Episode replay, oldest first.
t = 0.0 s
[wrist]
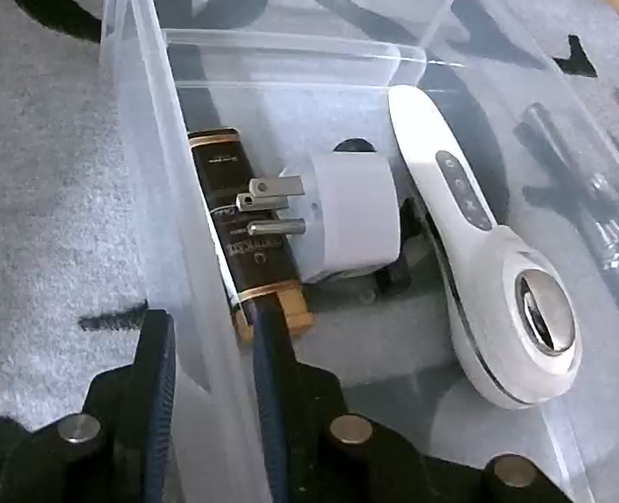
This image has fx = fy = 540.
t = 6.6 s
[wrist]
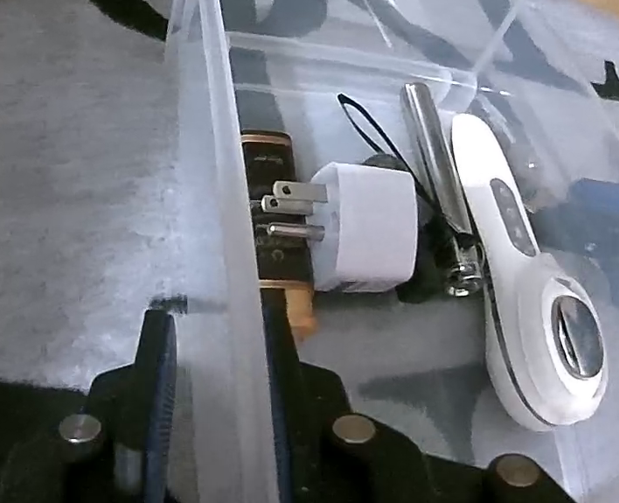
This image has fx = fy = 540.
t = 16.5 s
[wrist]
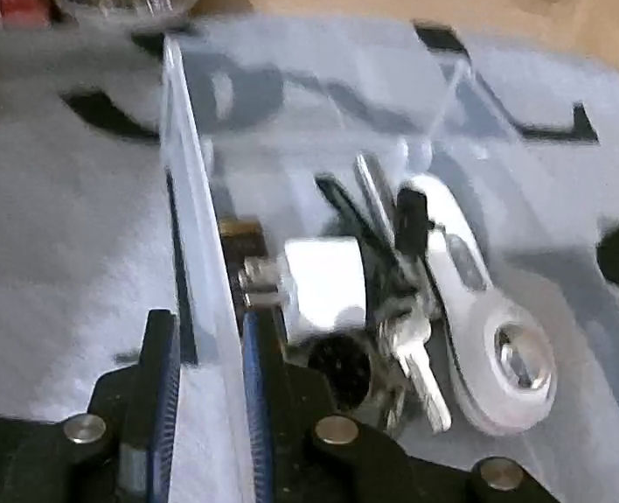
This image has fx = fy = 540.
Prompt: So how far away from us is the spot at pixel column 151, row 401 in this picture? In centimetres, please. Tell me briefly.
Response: About 8.2 centimetres.

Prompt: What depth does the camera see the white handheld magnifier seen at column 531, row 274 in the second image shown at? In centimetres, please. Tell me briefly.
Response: 17.2 centimetres or so.

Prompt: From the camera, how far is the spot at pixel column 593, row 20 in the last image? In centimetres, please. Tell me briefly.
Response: Around 35.3 centimetres.

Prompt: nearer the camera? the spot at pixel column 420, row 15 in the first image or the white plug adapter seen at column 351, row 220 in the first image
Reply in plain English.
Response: The white plug adapter seen at column 351, row 220 in the first image, by the look of it.

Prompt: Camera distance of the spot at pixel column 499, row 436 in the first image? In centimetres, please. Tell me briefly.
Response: 17.7 centimetres from the camera.

